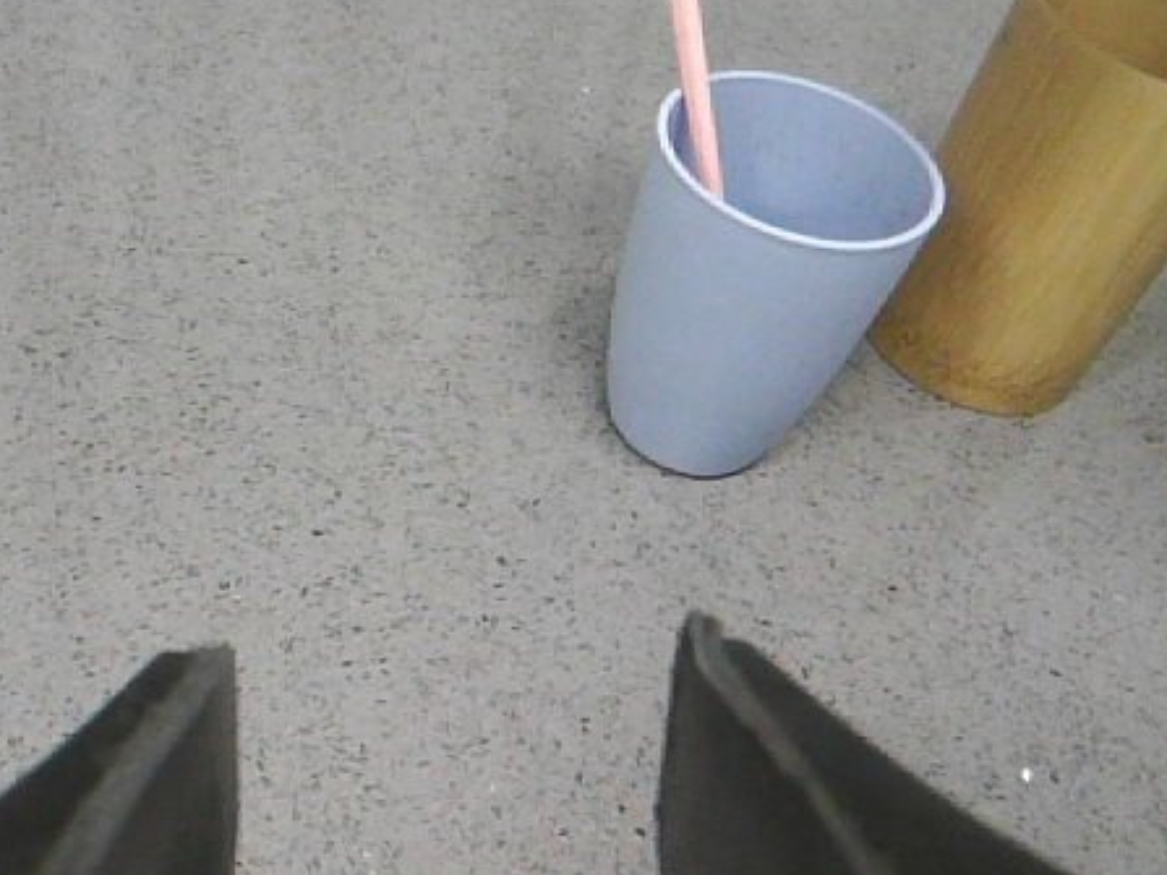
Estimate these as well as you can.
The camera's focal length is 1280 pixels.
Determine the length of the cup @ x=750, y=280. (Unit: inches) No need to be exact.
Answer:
Best guess, 5 in.
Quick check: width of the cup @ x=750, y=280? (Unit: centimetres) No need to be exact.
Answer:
My estimate is 7 cm.
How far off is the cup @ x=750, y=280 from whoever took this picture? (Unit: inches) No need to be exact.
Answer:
Around 13 in.
